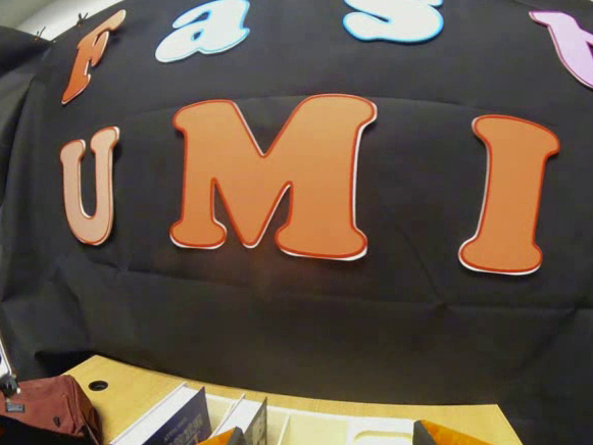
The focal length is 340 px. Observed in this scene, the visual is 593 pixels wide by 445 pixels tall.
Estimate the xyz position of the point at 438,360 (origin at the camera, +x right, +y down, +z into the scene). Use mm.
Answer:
(262, 278, 507)

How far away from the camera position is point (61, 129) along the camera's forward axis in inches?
25.27

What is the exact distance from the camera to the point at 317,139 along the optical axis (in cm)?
48.1

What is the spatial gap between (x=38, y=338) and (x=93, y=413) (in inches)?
15.43

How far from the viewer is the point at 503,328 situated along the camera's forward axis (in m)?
0.459

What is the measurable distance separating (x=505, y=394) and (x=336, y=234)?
0.518 m

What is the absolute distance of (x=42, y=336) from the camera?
0.655m

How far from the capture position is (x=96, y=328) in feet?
2.306

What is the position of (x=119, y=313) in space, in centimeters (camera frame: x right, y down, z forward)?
(-42.8, 22.5, 67.4)

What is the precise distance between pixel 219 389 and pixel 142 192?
522mm

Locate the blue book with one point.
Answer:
[165, 430]

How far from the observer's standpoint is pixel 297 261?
524 millimetres

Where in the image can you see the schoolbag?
(47,422)

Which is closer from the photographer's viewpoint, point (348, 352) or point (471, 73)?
point (471, 73)

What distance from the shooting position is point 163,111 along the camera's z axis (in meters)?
0.562

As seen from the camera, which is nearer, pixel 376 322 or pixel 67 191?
pixel 376 322

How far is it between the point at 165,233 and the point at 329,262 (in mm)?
313

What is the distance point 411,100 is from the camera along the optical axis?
0.448 metres
